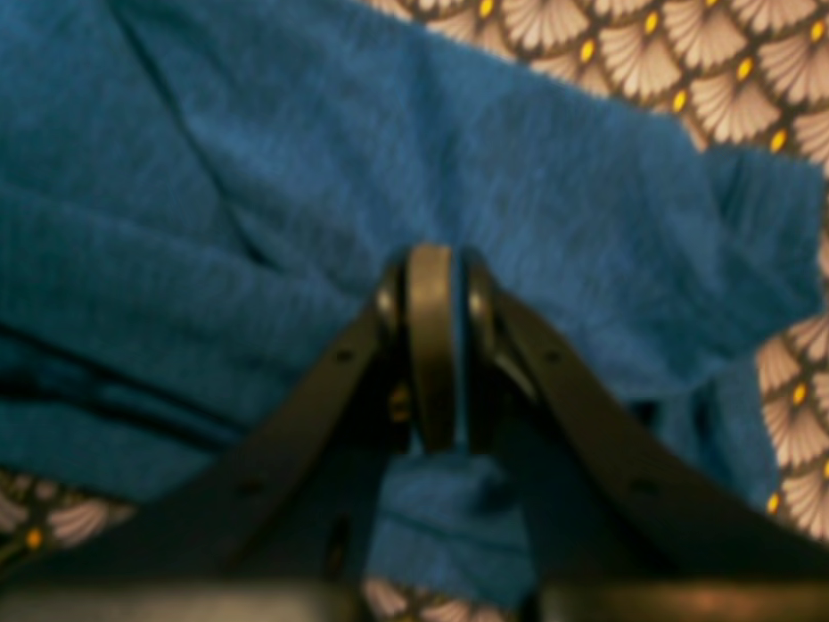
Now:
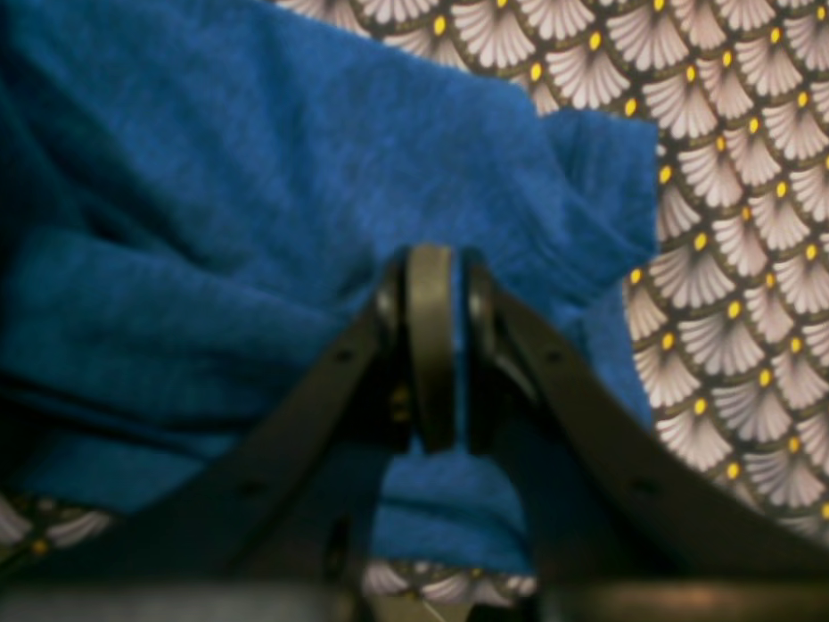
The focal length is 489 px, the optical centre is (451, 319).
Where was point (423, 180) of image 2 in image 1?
[571, 216]
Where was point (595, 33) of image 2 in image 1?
[746, 61]
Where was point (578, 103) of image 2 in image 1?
[720, 134]
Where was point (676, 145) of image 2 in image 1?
[828, 183]
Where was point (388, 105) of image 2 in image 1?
[541, 138]
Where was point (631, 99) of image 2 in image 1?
[780, 132]
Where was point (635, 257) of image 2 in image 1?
[800, 310]
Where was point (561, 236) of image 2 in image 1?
[714, 282]
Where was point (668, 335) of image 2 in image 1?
[801, 387]
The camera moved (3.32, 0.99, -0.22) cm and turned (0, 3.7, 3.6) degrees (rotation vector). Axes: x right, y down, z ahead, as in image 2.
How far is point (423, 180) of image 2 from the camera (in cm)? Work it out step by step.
In image 1: (571, 216)
Lens distortion: small
Without the rotation = (571, 216) rotated by (0, -3.7, -3.6) degrees = (531, 211)
Disparity in x = 531 - 423 = 108 px
Pixels from centre = 531 - 451 = 80 px
Depth = (focal length × move right - pixels from centre × move ahead) / disparity = (489 × 3.32 - 80 × (-0.22)) / 108 = (1623.48 - (-17.6)) / 108 = 1641.08 / 108 = 15.2 cm
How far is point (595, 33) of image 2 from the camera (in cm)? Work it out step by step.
In image 1: (746, 61)
Lens distortion: small
Without the rotation = (746, 61) rotated by (0, -3.7, -3.6) degrees = (689, 53)
Disparity in x = 689 - 595 = 94 px
Pixels from centre = 689 - 451 = 238 px
Depth = (focal length × move right - pixels from centre × move ahead) / disparity = (489 × 3.32 - 238 × (-0.22)) / 94 = (1623.48 - (-52.36)) / 94 = 1675.84 / 94 = 17.8 cm
